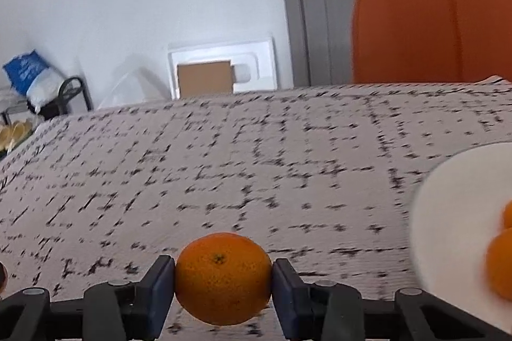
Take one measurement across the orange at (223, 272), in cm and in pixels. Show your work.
True size ≈ 3.2 cm
Opposite edges: (223, 232), (223, 325)
Size in pixels = 325 - 232 = 93 px
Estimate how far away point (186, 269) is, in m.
0.128
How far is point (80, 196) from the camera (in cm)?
32.5
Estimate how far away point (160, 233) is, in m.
0.262
